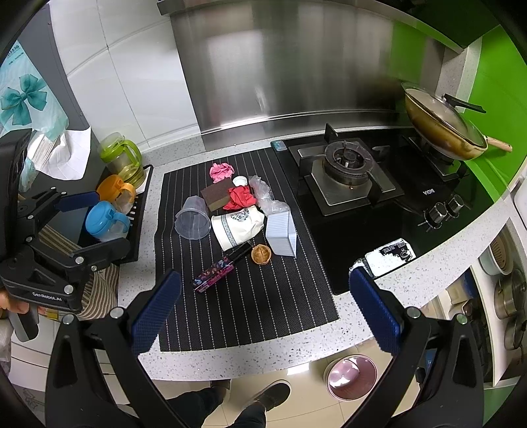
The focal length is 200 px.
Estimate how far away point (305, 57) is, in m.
0.38
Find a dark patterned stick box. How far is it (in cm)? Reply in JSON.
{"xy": [216, 272], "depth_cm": 31.4}
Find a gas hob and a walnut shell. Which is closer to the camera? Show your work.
Gas hob: pixel (346, 165), depth ≈ 41.5 cm
Walnut shell: pixel (261, 254), depth ≈ 33.7 cm
Depths: 33.7 < 41.5
Answer: walnut shell
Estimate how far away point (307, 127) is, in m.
0.55
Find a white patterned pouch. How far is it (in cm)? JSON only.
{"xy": [235, 227], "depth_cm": 35.3}
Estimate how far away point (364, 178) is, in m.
0.40
